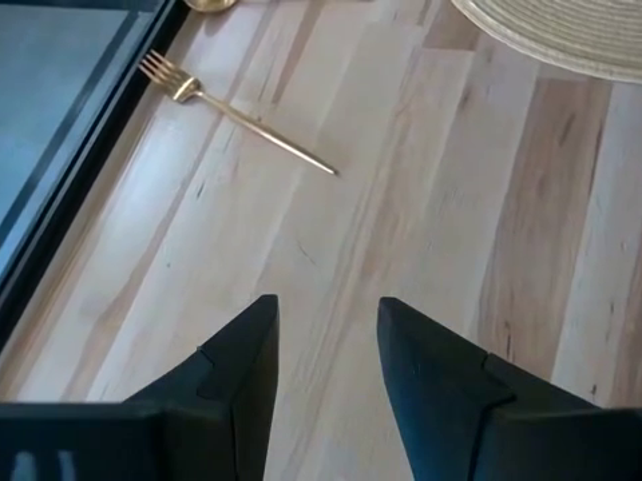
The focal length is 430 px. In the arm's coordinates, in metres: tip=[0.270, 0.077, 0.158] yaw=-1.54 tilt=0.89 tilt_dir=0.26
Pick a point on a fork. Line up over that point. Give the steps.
Fork: at (233, 112)
Going straight down, the gripper lands at: (393, 409)
Error right in the picture ≈ -0.101 m
Error up in the picture ≈ 0.232 m
Picture right, in the arm's axes = (cos(yaw), sin(yaw)) = (cos(-1.54), sin(-1.54)) = (0.031, -1.000)
Picture up, in the arm's axes = (-sin(yaw), cos(yaw)) = (1.000, 0.031)
Move = error right × picture right + error up × picture up = -0.101 × (0.031, -1.000) + 0.232 × (1.000, 0.031) = (0.229, 0.108) m
Target = tip + move = (0.270, 0.077) + (0.229, 0.108) = (0.499, 0.185) m
Length of the move = √(0.229² + 0.108²) = 0.253 m
Already lined up (within 0.02 m)? 0.253 ≥ 0.02, so no
